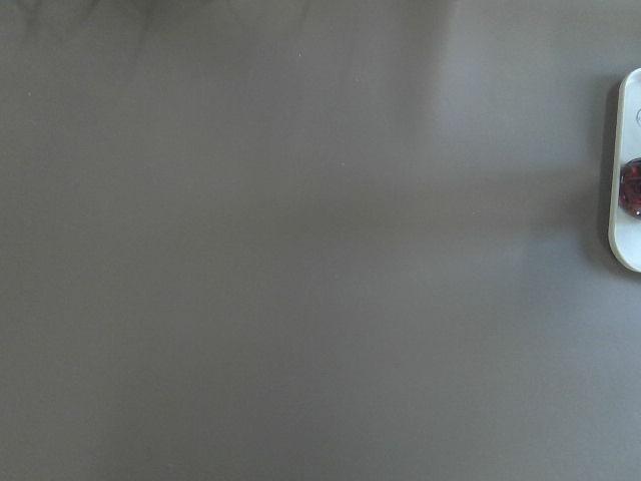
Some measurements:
Is it the case that point <269, 465> is closer to the camera than point <378, 131>? Answer yes or no.

Yes

Point <170, 437> is how far from point <435, 454>, in inches?

8.5 inches or so.

Tell me how far into the scene point <435, 454> sits, measured from the camera. Report lengths in inches.

Around 15.4 inches.

I want to know how far point <379, 215> is from the camera. Report lengths in inches.

Around 16.3 inches.

Point <428, 168> is how far from the camera, in inches?

Roughly 17.0 inches from the viewpoint.

Give me the range from the camera to point <168, 33>. Report lengths in inches.

The camera is 15.8 inches from point <168, 33>.

Tell me how far into the scene point <170, 437> sits, measured from the camera. Report lengths in inches.

13.9 inches.

Measure point <378, 131> to point <428, 168>, straight line. Report lengths in inches.

Just about 2.3 inches.

